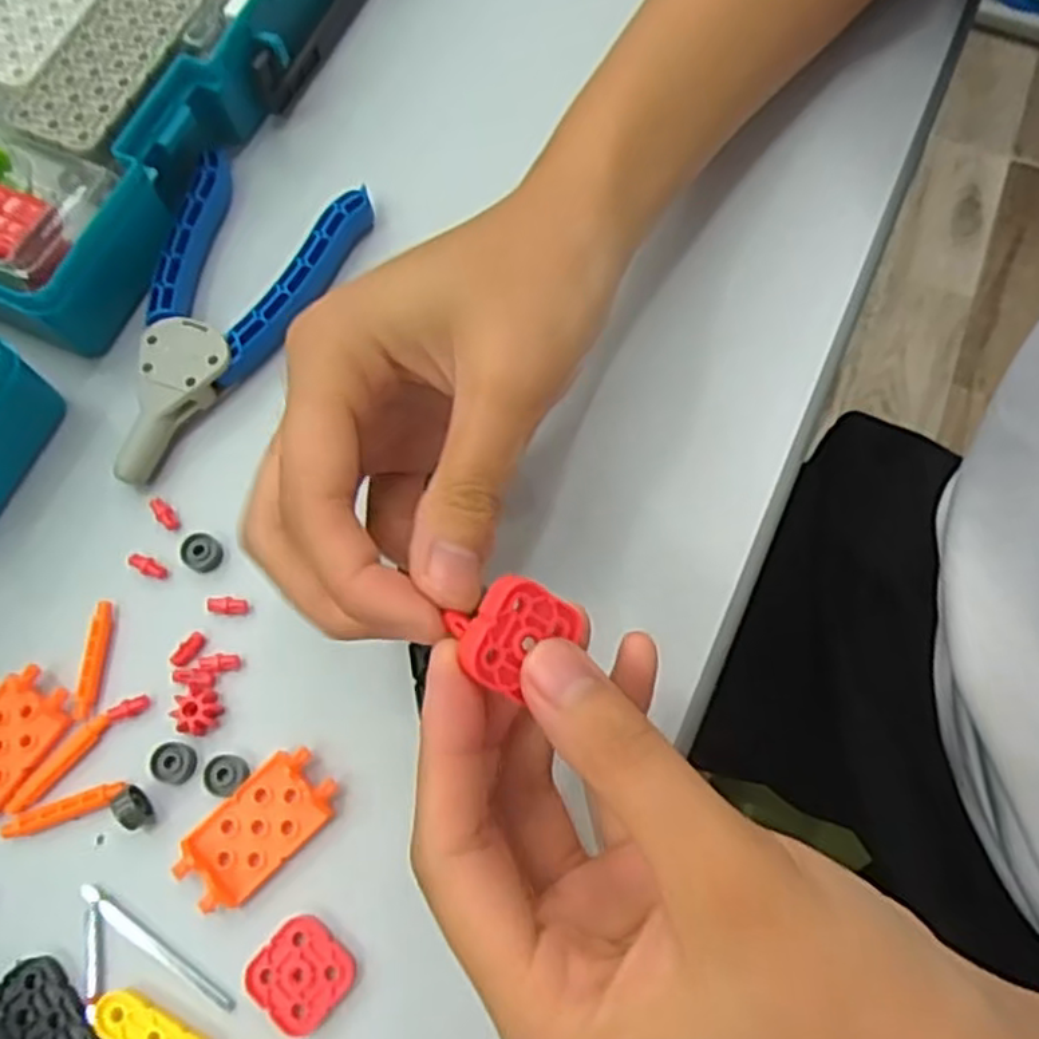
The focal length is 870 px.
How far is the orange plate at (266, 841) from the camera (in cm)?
25.6
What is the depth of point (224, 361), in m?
0.301
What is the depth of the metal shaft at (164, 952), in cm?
25.0
